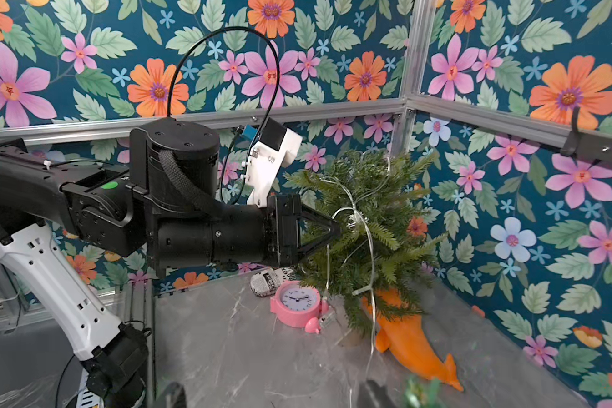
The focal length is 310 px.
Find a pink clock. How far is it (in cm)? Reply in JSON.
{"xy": [299, 305], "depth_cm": 71.3}
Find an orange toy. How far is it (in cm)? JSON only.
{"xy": [402, 339], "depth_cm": 58.7}
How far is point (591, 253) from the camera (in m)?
0.52
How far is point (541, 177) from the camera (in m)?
0.57
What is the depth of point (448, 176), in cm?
75.5
